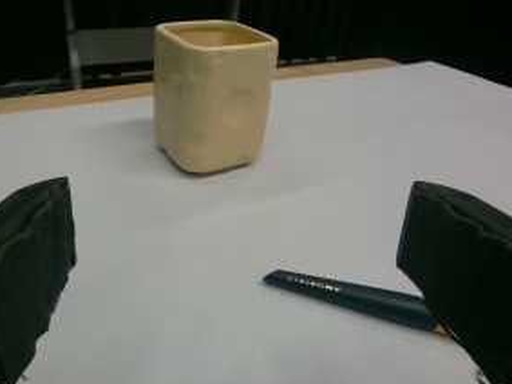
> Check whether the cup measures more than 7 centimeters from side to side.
Yes.
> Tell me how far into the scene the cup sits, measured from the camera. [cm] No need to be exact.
30 centimeters.
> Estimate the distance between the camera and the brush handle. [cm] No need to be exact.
23 centimeters.
